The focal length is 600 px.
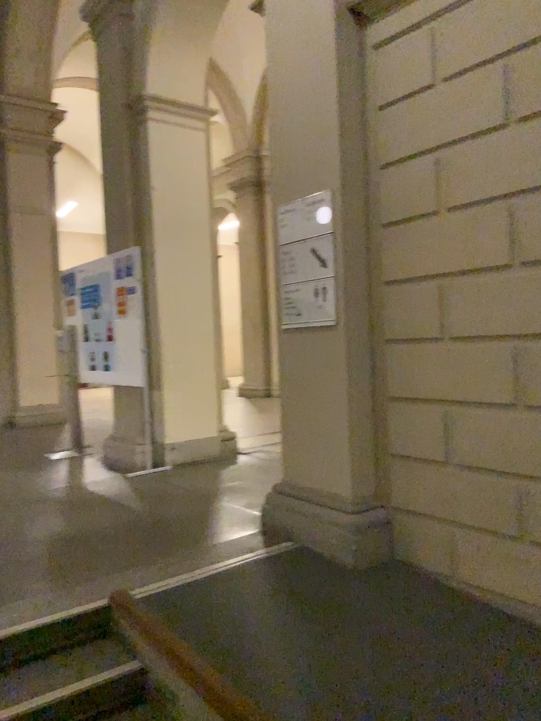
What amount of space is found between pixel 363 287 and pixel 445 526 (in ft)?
3.93

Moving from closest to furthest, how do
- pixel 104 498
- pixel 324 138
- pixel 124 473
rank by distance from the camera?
pixel 324 138 → pixel 104 498 → pixel 124 473

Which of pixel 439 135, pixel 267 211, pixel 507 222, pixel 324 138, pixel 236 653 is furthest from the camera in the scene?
pixel 267 211

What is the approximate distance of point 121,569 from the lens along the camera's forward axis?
2869 millimetres

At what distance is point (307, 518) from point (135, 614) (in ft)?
3.55

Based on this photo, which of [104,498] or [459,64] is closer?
[459,64]

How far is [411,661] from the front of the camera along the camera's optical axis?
2117 mm

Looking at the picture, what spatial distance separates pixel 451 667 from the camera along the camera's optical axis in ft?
6.85

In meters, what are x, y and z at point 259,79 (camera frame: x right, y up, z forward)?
(-0.06, 1.51, 3.29)

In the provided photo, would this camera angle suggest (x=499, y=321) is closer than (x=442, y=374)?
Yes

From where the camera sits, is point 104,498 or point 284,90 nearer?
point 284,90

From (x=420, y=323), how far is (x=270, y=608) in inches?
55.7

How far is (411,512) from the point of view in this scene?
288cm

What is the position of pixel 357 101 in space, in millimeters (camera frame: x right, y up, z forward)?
(447, 1269, 3021)

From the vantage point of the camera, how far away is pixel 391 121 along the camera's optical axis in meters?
2.87

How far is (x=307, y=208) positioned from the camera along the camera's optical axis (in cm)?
309

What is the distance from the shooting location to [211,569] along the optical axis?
2812 mm

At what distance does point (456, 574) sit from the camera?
2.67 meters

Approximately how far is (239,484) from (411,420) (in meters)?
1.97

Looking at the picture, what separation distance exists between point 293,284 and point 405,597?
62.3 inches

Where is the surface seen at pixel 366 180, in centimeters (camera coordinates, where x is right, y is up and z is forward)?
(49, 86, 299)

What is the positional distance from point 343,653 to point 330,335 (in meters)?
1.54

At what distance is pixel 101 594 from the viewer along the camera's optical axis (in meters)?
2.60
